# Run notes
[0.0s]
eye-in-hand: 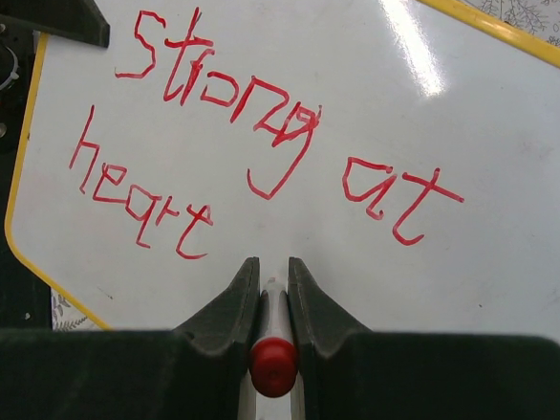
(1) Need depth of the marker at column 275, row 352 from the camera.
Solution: approx. 7.7 centimetres
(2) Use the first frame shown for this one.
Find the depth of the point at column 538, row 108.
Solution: approx. 15.6 centimetres
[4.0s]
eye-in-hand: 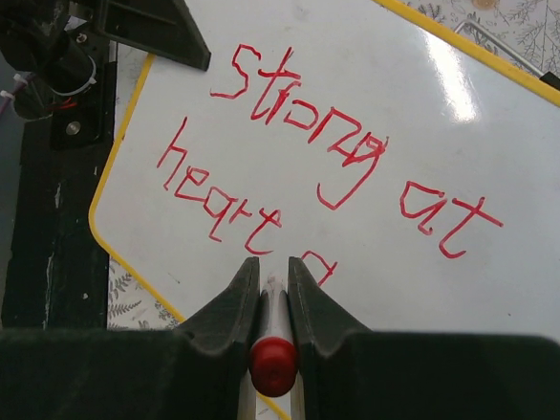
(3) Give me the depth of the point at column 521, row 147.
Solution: approx. 19.6 centimetres
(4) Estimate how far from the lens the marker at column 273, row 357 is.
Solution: approx. 7.5 centimetres
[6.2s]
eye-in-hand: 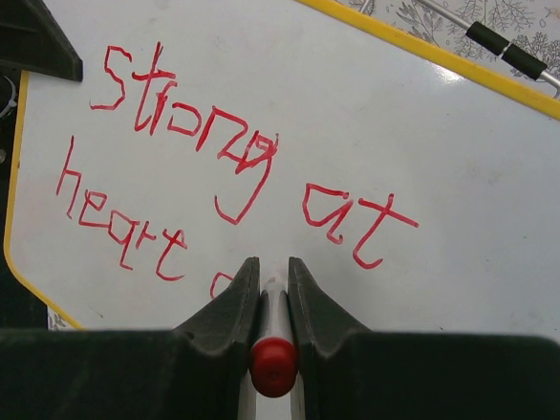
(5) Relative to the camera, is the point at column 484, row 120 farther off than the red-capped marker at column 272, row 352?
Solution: yes
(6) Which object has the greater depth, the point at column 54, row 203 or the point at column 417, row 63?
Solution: the point at column 54, row 203
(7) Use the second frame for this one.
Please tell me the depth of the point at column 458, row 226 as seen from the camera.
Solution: approx. 21.4 centimetres
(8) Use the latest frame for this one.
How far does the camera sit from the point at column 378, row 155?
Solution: approx. 17.3 centimetres
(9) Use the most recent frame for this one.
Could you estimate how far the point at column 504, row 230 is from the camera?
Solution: approx. 15.8 centimetres
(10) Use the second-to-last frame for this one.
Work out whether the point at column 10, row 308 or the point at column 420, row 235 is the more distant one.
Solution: the point at column 10, row 308
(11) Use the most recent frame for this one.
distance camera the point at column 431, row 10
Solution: approx. 38.0 centimetres
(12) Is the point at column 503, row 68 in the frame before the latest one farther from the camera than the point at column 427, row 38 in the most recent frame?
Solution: no
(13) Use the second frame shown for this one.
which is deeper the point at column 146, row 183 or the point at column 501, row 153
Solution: the point at column 146, row 183
